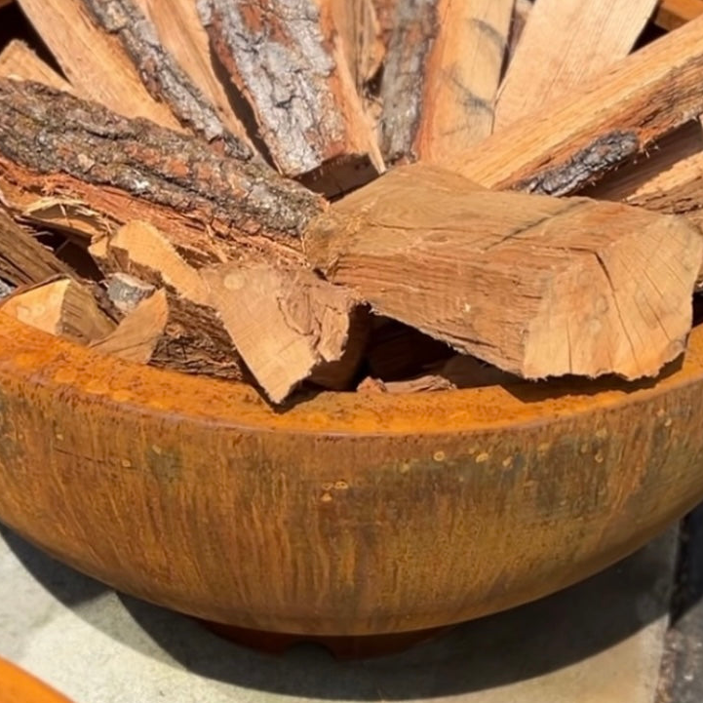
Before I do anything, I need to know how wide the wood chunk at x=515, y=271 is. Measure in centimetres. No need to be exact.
12 centimetres
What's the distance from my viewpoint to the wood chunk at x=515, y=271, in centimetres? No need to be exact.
153 centimetres
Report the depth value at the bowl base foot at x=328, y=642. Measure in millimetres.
1830 millimetres
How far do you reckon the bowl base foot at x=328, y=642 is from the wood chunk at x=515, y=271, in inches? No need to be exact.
18 inches
